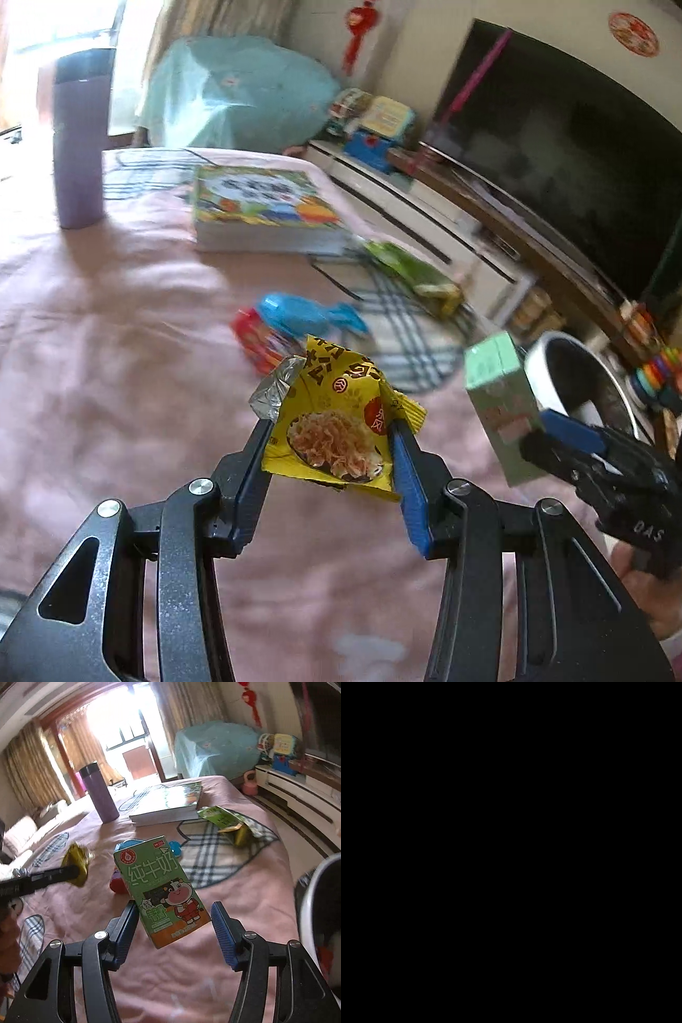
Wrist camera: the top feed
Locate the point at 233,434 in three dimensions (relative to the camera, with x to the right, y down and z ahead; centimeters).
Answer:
(-6.2, 5.4, 17.5)

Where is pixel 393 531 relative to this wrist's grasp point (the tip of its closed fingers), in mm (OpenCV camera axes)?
(36, 73, 33)

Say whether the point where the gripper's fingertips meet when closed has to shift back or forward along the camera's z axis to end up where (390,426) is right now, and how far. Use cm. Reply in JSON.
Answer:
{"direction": "back", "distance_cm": 2.1}

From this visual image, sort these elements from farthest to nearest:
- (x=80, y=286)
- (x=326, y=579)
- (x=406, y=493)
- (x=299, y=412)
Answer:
1. (x=80, y=286)
2. (x=326, y=579)
3. (x=299, y=412)
4. (x=406, y=493)

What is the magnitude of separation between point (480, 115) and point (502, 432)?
4.527 ft

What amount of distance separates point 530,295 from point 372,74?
139.7 centimetres

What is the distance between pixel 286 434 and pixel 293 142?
64.05 inches

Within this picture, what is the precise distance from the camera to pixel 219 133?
110.5 centimetres

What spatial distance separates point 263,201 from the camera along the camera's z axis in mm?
316

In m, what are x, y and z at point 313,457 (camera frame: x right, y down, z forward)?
(-0.008, 0.037, 0.097)

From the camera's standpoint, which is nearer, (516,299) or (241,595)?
(241,595)

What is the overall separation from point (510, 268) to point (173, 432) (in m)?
1.141

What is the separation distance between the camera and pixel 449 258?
44.39 inches

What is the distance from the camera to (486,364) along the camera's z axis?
0.160m

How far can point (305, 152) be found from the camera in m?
1.422

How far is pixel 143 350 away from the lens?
187mm

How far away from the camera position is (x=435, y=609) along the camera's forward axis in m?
0.131

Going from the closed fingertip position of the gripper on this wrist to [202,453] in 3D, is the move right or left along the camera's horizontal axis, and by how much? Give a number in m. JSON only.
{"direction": "left", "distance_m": 0.071}

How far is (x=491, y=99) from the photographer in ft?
3.044

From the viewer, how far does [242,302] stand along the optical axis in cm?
24.6

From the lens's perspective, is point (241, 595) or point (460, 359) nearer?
point (241, 595)

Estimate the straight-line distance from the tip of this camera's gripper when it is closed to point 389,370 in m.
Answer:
0.128

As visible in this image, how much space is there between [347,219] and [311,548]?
0.369m

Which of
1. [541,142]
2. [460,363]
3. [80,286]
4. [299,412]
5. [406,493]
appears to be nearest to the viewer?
[406,493]

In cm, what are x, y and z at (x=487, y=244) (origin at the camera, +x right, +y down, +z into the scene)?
(55.0, -35.9, 108.8)

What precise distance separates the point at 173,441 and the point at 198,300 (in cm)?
11.7
